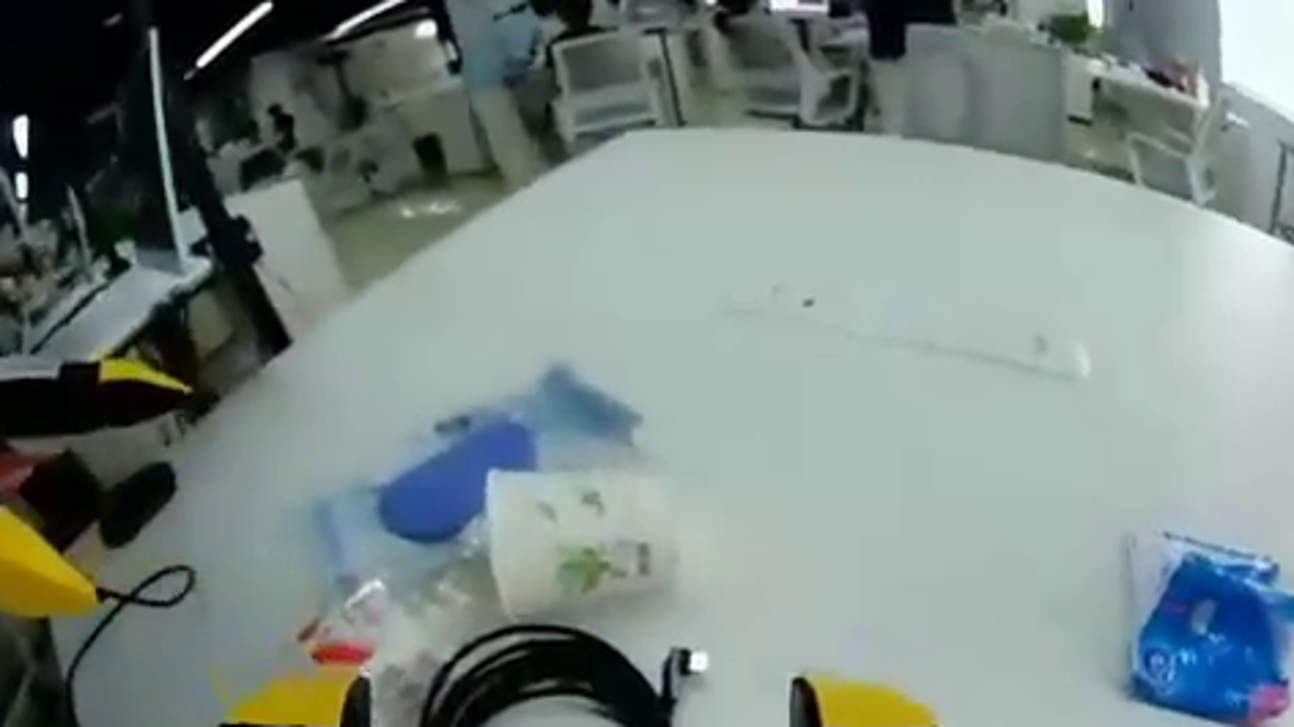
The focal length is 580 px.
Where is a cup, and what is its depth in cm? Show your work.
Location: (577, 541)
Edge pixels: (486, 544), (675, 544)
Span in pixels = 675 - 486 = 189 px
Real span: about 8.2 cm
Depth = focal length * real span / span in pixels = 580 * 8.2 / 189 = 25.2 cm
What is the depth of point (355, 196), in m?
4.39
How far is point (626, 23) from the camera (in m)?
2.88
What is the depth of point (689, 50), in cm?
307.7
